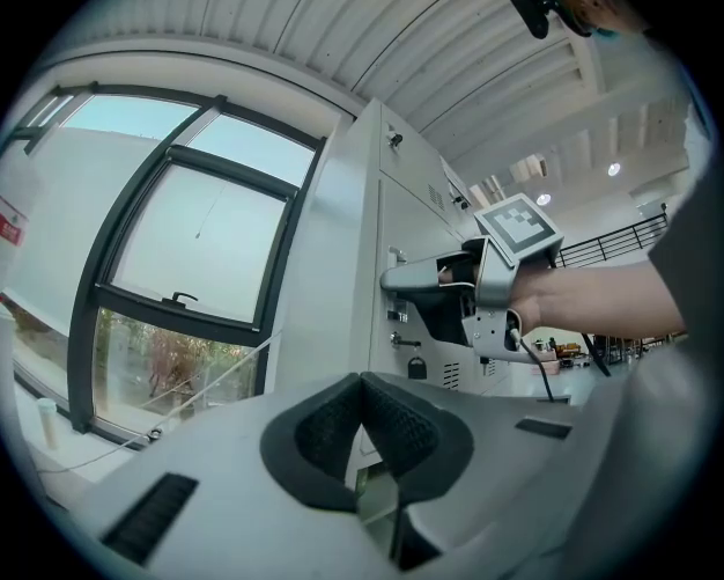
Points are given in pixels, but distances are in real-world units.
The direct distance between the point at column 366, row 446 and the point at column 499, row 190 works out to 5982 mm.
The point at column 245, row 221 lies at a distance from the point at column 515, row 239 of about 1041 mm.
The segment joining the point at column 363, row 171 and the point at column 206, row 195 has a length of 954 mm.
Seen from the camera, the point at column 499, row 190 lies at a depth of 3718 mm.
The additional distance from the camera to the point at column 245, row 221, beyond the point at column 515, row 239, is 656 mm.
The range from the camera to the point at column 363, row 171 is 277 mm.
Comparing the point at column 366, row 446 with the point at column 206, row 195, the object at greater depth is the point at column 206, row 195.
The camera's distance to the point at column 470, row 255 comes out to 153 mm.
